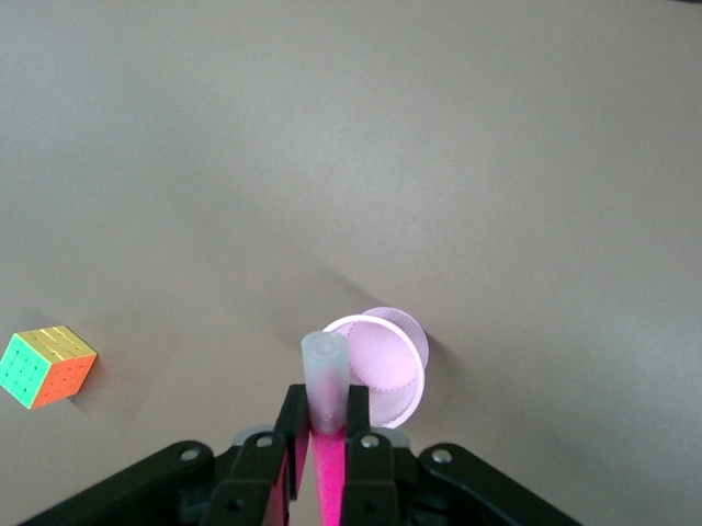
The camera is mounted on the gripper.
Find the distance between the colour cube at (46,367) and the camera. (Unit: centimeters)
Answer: 43.9 centimeters
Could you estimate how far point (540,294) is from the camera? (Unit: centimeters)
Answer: 37.5 centimeters
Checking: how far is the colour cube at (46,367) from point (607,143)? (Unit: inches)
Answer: 22.9 inches
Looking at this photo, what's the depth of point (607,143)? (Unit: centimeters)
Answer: 36.0 centimeters
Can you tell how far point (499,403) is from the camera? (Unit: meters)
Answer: 0.384 meters
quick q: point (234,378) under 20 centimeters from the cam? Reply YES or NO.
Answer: NO
